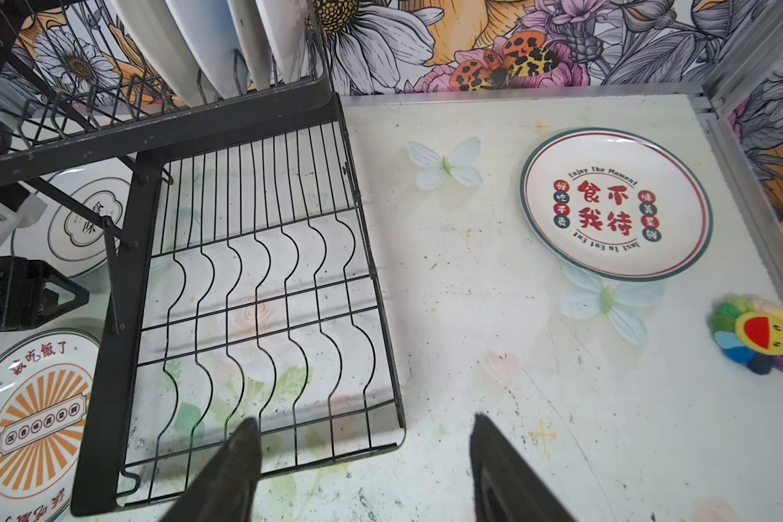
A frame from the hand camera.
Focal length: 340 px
L/R of the white fabric flower seen at [594, 300] w.r.t. gripper ... right
the rainbow sunflower toy seen at [759, 335] horizontal side vs hand ... right
jaw tips to the rainbow sunflower toy seen at [759, 335] forward along the gripper's axis (centimeters) ... 18.7
